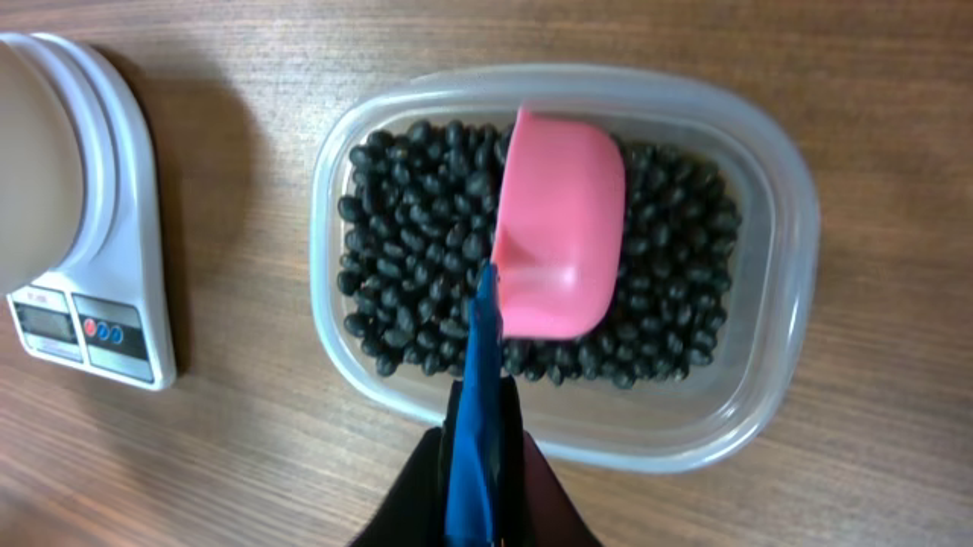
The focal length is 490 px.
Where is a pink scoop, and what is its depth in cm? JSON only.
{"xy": [563, 192], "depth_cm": 14.3}
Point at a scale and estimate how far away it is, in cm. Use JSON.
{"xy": [88, 312], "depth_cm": 32.4}
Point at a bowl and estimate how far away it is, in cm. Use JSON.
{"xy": [663, 427], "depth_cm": 15.7}
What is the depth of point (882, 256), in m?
0.181
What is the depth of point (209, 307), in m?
0.312
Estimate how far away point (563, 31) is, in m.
0.208
